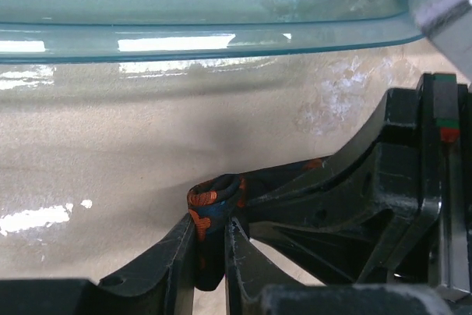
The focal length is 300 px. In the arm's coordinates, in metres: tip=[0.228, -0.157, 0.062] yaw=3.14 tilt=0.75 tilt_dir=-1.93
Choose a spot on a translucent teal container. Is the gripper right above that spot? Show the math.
Translucent teal container: pixel (33, 26)
Going straight down, the gripper lands at: (188, 195)
Gap right in the picture ≈ -0.065 m
Gap up in the picture ≈ 0.076 m
Picture right, in the arm's axes = (cos(yaw), sin(yaw)) = (cos(3.14), sin(3.14)) = (-1.000, 0.002)
Picture up, in the arm's axes = (-sin(yaw), cos(yaw)) = (-0.002, -1.000)
Move = gap right × picture right + gap up × picture up = -0.065 × (-1.000, 0.002) + 0.076 × (-0.002, -1.000) = (0.065, -0.076) m
Target = tip + move = (0.228, -0.157) + (0.065, -0.076) = (0.293, -0.233) m
Length of the move = √(0.065² + (-0.076)²) = 0.100 m
Lined up (within 0.02 m)? 0.100 ≥ 0.02, so no
